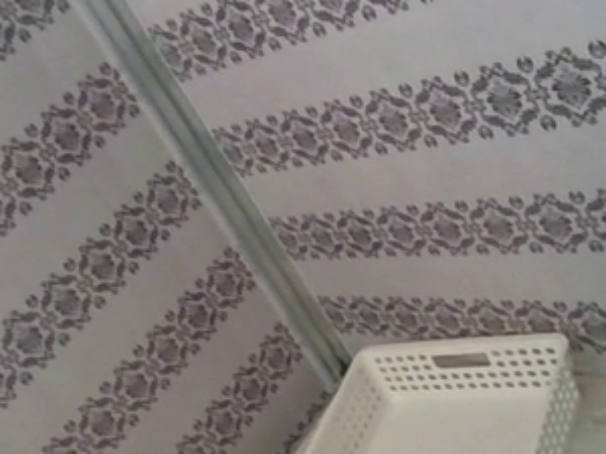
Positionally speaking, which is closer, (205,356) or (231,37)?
(231,37)

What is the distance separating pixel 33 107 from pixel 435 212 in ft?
1.420

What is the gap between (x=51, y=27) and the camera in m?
0.853

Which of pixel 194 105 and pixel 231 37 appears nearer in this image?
pixel 231 37

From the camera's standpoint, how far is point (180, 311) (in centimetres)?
95.5

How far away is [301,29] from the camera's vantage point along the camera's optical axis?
30.64 inches

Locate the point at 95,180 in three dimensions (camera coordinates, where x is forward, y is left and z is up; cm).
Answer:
(88.2, 23.1, 5.1)

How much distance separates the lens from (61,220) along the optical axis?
2.788ft

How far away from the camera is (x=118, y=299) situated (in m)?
0.896

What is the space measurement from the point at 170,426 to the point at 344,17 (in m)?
0.510

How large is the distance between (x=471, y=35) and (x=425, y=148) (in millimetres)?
135

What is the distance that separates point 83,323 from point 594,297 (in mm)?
532

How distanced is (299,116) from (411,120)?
134mm

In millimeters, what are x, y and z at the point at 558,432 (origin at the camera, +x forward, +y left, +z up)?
(765, -244, -198)

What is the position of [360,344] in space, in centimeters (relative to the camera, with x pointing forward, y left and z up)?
(107.9, -7.6, -16.0)

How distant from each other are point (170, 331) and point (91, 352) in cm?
11.0

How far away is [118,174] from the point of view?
2.965 feet

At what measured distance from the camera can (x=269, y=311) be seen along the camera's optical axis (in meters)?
1.057

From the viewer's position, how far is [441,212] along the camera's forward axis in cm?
83.4

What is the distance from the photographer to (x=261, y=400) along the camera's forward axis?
104.2cm
